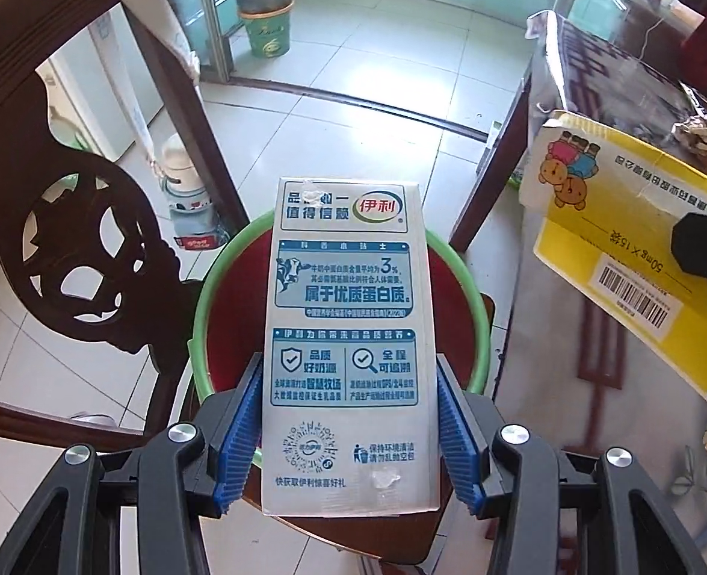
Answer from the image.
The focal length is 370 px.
**What distance is the spot at (x=475, y=501) from the camera at? Report lengths in cm.**
6.6 cm

**How far apart are the green-rimmed bin at pixel (x=461, y=264) and the milk carton at pixel (x=349, y=342) in real space, point to point? Report lengths in cm.**
23.0 cm

**What is the direct line distance between the spot at (x=283, y=370) and the spot at (x=308, y=14)? Report lengths in cm.**
227.8 cm

**How far does the camera sit from the green-rimmed bin at pixel (x=461, y=264)? Report lengths in cm.**
31.2 cm

**Are the camera and the milk carton at pixel (x=349, y=342) separated by more than 20 cm?**
no

**Quick one: the spot at (x=283, y=370) nearer the lens than the spot at (x=235, y=79)?**
yes

**What is the Euclidean distance between the spot at (x=235, y=79) and the spot at (x=455, y=191)? Report lengths in cm.**
109.3 cm

